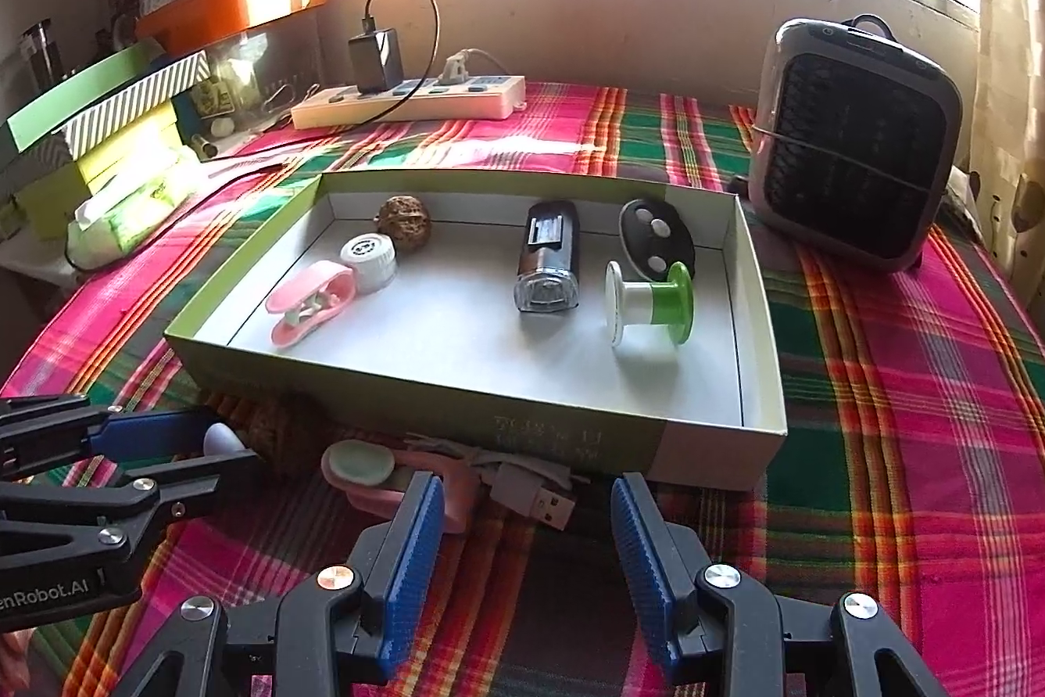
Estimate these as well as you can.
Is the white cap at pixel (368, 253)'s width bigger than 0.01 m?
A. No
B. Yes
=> B. Yes
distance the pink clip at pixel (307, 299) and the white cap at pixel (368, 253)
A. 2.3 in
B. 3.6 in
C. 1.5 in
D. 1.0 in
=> C. 1.5 in
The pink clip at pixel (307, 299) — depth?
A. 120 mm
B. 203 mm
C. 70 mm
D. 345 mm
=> B. 203 mm
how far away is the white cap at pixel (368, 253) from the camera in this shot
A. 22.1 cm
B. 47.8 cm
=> A. 22.1 cm
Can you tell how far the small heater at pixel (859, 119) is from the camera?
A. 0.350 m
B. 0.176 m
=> B. 0.176 m
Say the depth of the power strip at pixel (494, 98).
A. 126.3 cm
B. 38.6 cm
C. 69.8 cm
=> B. 38.6 cm
